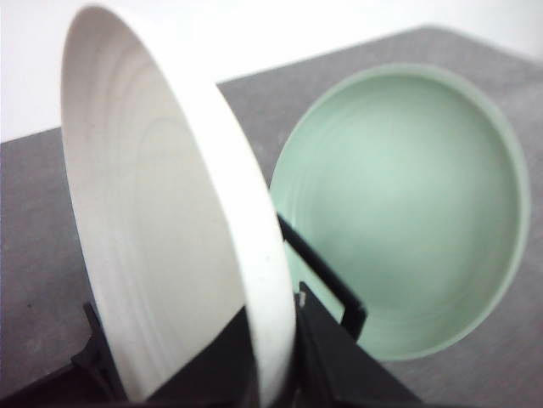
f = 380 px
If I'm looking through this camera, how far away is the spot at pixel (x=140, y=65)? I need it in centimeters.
14.5 centimeters from the camera.

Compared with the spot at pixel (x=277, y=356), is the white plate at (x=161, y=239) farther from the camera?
yes

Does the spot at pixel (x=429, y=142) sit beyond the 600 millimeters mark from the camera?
no

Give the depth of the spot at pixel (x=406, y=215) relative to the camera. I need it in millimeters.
Depth: 285 millimeters.

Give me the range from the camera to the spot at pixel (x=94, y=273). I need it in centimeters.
I'd estimate 24.6 centimeters.

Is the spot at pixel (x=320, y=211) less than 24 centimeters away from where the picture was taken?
no

